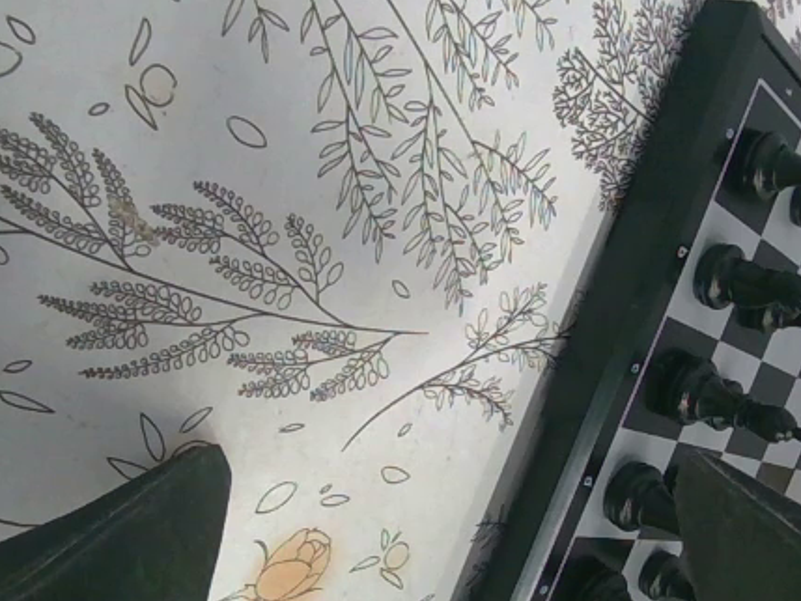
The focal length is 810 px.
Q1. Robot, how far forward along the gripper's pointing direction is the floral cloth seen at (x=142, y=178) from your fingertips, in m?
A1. 0.022 meters

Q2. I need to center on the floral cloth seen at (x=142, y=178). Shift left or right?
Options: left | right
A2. left

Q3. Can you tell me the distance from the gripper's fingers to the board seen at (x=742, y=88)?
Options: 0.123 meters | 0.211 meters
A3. 0.123 meters

